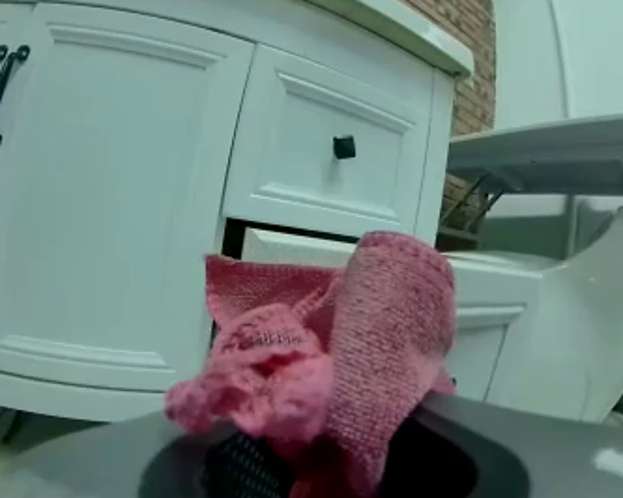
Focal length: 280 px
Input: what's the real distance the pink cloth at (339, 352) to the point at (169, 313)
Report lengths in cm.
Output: 29.8 centimeters
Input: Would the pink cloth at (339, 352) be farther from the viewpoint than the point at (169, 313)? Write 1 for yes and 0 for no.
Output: 0
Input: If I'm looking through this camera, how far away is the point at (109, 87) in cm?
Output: 25.0 centimeters
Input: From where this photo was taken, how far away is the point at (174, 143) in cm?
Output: 28.8 centimeters
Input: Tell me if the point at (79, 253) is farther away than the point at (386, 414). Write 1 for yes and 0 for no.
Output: 1
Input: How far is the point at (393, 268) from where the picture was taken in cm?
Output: 7.8 centimeters
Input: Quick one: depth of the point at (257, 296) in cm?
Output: 11.0 centimeters
